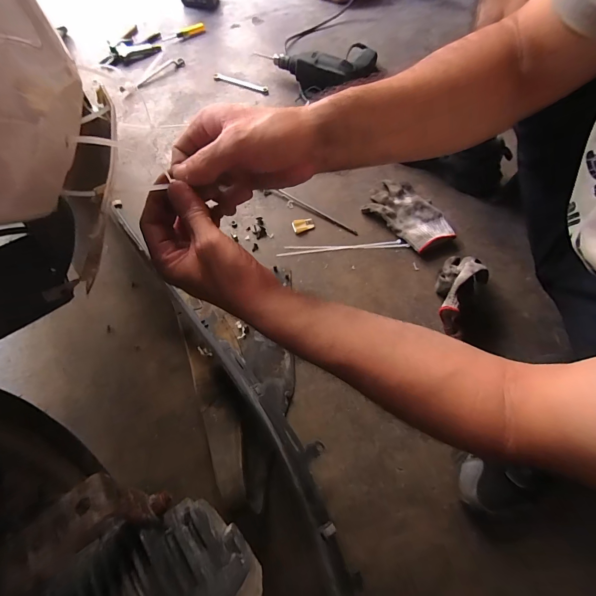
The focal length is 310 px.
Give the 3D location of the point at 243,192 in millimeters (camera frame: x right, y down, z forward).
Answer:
(-47, -91, 268)

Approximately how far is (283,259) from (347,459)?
14.21 inches

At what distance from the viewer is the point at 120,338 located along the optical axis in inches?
21.46

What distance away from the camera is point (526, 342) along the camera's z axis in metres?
0.548

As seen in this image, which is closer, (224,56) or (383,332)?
(383,332)

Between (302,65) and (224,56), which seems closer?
(302,65)

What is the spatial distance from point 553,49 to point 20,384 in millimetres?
802

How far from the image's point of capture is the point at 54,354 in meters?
0.541

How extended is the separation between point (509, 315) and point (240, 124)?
569 mm

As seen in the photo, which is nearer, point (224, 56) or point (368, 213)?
point (368, 213)

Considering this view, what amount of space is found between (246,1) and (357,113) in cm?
110.1

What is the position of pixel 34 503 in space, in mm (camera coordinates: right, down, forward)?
(-248, 193, 293)

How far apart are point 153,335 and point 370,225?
46.7 cm

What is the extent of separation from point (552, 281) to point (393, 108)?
13.36 inches

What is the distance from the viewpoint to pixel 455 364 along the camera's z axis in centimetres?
25.6

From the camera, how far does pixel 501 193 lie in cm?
67.1

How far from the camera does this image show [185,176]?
0.803 ft

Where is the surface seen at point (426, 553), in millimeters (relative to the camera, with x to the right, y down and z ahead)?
(178, 353, 431)

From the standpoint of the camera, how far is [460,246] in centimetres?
62.9

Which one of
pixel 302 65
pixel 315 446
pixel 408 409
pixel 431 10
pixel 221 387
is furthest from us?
pixel 431 10

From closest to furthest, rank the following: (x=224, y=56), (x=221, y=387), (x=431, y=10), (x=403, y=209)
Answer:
(x=221, y=387) → (x=403, y=209) → (x=224, y=56) → (x=431, y=10)

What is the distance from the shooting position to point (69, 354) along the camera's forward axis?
541 millimetres

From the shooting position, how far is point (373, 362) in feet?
0.830
